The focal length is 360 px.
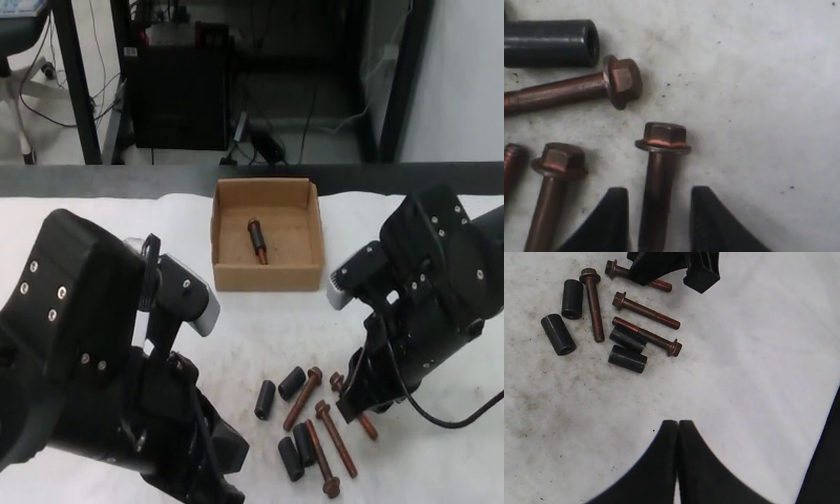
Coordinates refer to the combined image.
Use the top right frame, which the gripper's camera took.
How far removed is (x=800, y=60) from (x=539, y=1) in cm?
10.3

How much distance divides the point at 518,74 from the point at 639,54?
0.160 ft

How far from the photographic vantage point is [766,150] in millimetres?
133

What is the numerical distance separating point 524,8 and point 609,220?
96 mm

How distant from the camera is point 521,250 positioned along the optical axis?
0.140 m

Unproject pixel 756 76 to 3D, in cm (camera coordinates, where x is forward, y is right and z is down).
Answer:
(13.4, 3.1, -1.8)

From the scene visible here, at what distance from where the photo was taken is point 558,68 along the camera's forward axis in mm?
139

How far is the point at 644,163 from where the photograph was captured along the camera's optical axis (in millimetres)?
137

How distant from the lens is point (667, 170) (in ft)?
0.413

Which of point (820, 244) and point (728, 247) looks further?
point (820, 244)

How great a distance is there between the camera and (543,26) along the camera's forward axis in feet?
0.413

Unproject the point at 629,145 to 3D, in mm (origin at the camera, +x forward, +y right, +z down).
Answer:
(137, -16, 8)

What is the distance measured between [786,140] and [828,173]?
18 millimetres

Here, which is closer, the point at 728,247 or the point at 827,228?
the point at 728,247

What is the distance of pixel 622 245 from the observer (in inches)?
4.00

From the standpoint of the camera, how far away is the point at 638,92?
0.127 meters
